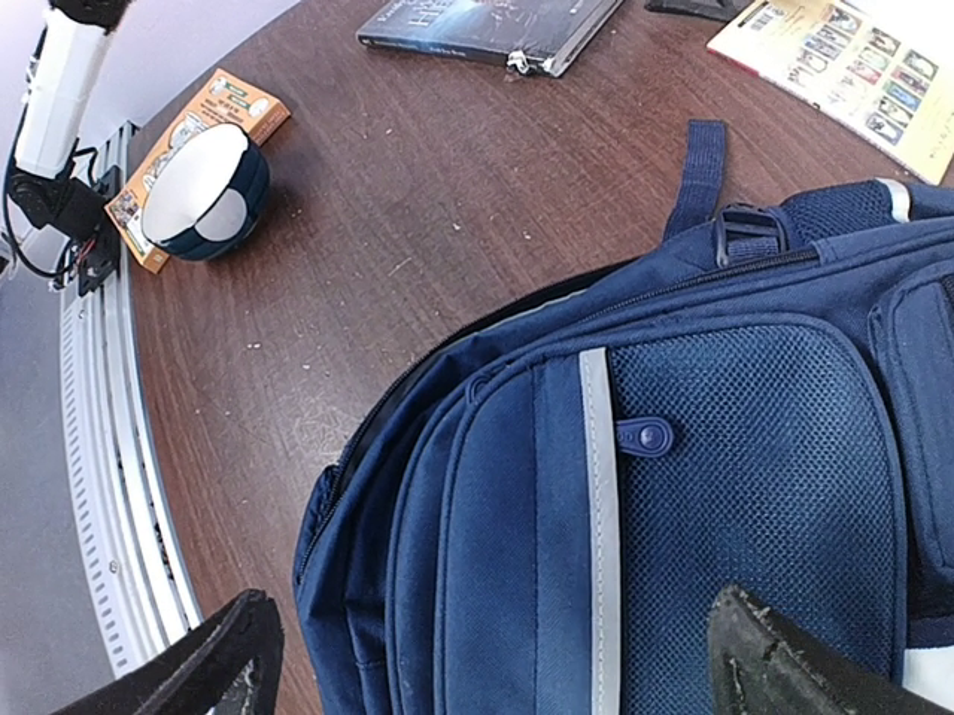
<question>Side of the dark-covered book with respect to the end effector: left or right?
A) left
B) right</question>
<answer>B</answer>
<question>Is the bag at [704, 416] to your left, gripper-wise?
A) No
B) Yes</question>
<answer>A</answer>
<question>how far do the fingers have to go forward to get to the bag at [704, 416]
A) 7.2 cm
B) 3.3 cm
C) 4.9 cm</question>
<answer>A</answer>
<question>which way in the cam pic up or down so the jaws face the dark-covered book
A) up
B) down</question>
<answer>A</answer>
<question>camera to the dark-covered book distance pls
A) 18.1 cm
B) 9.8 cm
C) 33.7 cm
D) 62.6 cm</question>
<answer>C</answer>
